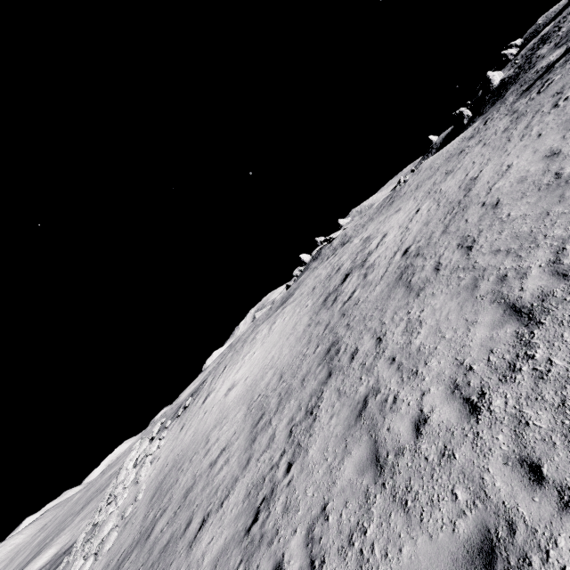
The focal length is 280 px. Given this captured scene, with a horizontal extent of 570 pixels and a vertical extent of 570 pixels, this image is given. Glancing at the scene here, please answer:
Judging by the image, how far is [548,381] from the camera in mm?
4371

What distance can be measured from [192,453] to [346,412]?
34.3 feet

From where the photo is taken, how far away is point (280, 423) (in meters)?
10.2

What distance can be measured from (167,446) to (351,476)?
52.9 feet

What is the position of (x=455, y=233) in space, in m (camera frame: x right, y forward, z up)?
(6.36, 10.62, 1.91)

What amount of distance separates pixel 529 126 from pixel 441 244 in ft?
26.3

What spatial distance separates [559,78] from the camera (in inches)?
598

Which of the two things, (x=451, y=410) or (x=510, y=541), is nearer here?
(x=510, y=541)

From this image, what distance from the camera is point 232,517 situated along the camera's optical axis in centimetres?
826

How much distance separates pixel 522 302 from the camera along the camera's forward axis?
585 centimetres

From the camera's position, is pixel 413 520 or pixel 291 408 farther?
pixel 291 408

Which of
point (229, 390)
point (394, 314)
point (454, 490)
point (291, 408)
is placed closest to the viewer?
point (454, 490)

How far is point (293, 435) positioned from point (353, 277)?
402 inches

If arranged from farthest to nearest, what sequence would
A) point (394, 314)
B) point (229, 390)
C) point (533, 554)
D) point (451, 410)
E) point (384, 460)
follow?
point (229, 390) → point (394, 314) → point (384, 460) → point (451, 410) → point (533, 554)

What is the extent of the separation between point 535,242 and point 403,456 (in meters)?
5.89

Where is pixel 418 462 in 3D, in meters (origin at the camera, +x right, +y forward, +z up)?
(2.36, 5.05, -3.15)

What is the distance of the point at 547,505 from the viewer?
11.1 ft

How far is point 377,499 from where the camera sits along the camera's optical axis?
5.16 meters

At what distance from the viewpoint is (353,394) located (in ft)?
26.6

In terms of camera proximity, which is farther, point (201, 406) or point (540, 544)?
point (201, 406)

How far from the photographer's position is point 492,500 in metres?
3.82

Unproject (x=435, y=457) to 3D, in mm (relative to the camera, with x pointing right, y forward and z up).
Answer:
(2571, 4883, -2953)

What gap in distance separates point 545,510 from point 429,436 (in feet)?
6.34
